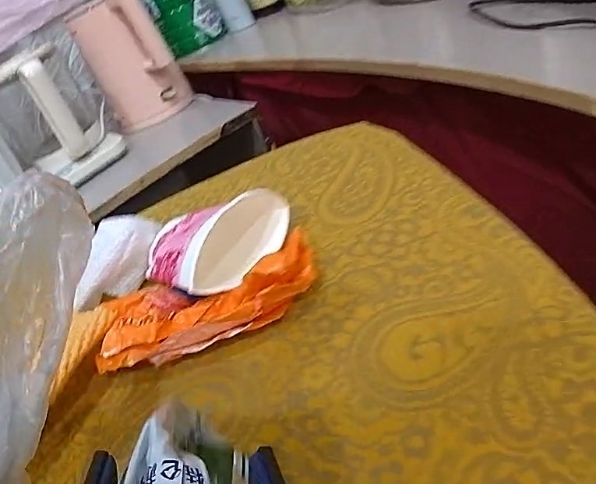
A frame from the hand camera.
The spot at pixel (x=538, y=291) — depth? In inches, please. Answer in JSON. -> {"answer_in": 9.7}
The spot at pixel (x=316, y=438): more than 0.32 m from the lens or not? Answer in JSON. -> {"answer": false}
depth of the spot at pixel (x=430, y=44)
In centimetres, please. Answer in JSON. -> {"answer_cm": 52.2}
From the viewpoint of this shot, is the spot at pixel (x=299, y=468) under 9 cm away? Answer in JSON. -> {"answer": false}
